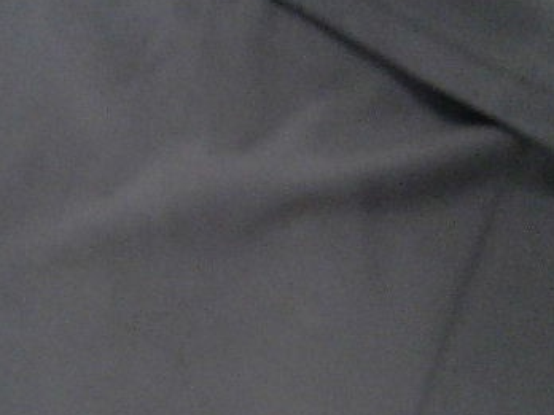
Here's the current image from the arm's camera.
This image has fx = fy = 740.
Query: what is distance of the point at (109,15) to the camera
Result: 32.1 cm
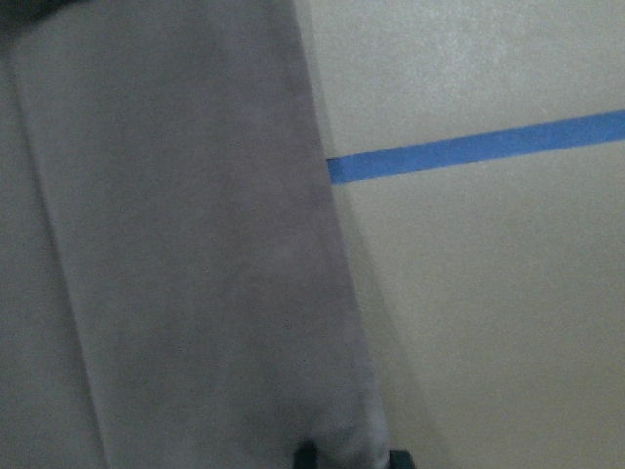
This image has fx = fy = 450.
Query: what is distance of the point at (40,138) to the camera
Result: 19.3 cm
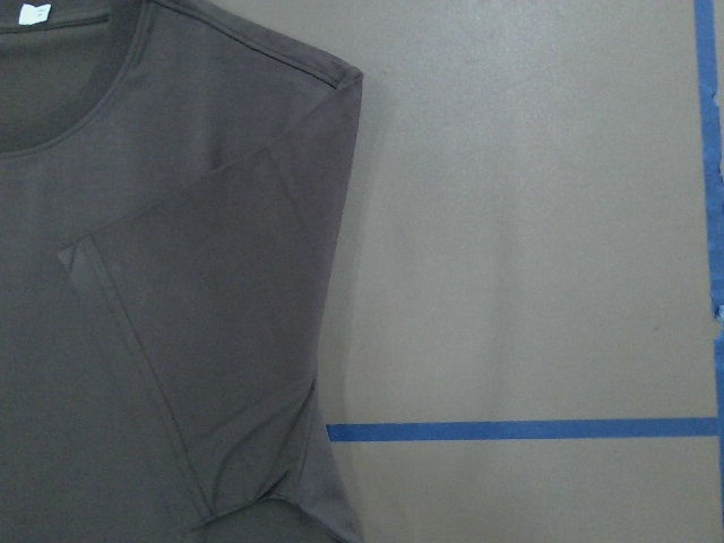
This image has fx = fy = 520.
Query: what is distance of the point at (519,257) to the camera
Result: 28.6 cm
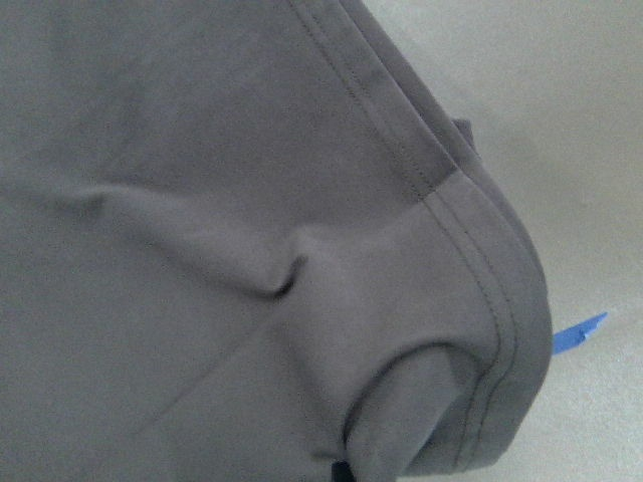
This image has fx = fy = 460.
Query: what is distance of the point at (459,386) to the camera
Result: 16.2 cm
